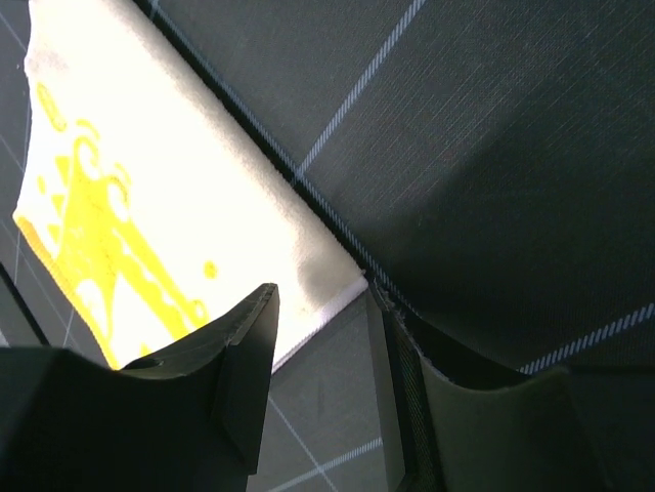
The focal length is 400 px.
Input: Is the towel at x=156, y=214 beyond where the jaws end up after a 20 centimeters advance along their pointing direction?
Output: No.
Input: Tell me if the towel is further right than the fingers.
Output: No.
